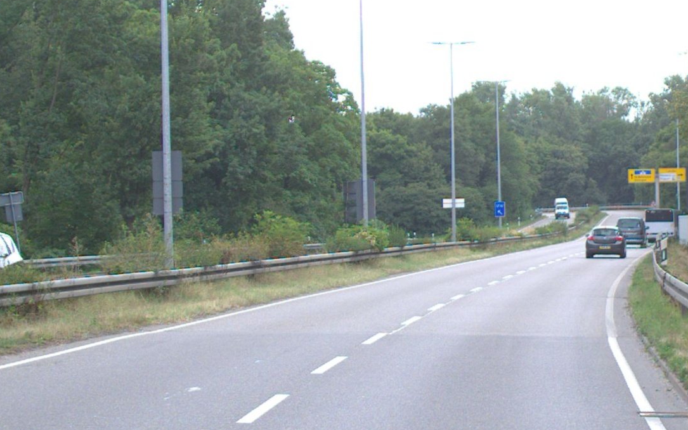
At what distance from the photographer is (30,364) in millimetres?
24451

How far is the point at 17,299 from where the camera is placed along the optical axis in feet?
103

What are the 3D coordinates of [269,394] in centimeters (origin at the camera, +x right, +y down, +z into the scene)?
(-70, 169, 2063)

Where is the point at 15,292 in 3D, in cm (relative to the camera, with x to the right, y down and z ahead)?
(-472, 111, 3136)

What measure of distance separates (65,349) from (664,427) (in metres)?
11.2

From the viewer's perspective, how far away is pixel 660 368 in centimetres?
2510

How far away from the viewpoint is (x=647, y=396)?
68.4 ft

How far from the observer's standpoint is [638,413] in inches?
753

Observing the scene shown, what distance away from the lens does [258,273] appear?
49.4 m

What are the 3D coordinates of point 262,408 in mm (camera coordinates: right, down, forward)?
(-713, 1673, 18917)

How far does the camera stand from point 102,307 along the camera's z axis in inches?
1410

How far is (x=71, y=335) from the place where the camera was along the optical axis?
28.4 metres

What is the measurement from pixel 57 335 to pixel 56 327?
0.98m

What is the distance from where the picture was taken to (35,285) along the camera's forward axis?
3235 cm
